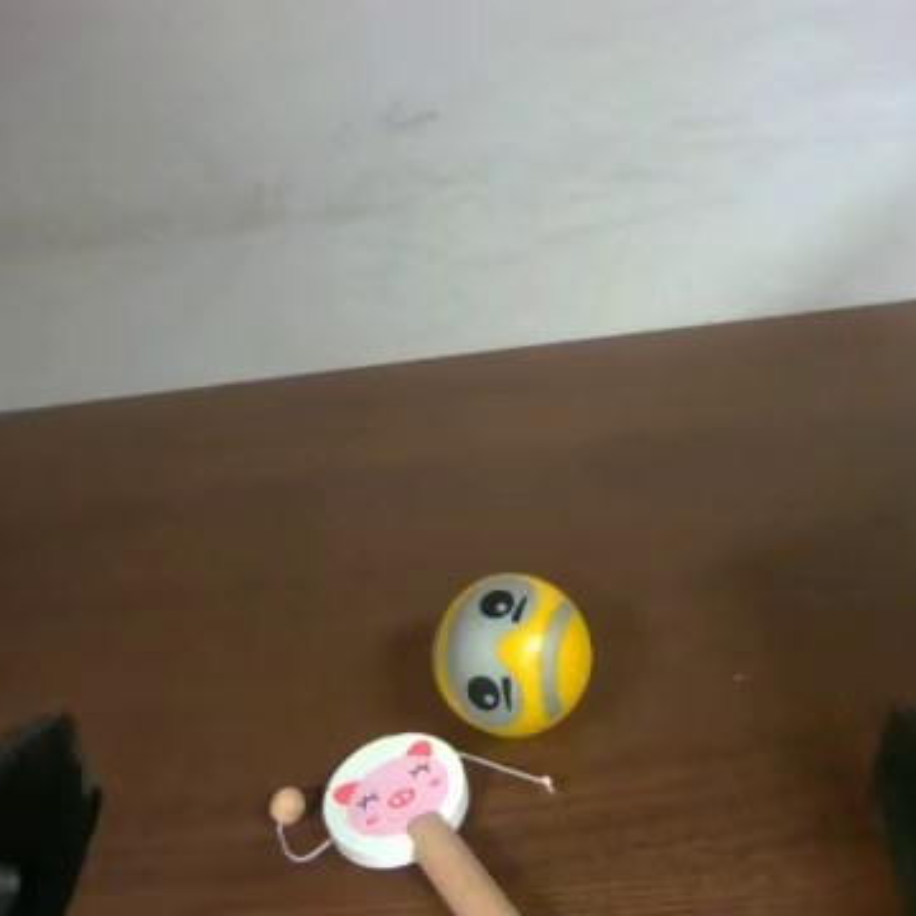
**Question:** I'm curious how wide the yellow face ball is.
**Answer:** I'd put it at 2.2 inches.

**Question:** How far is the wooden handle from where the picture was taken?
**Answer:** Around 10.0 inches.

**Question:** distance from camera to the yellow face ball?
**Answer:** 11.1 inches from the camera.

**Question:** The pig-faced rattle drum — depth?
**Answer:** Somewhere near 11.1 inches.

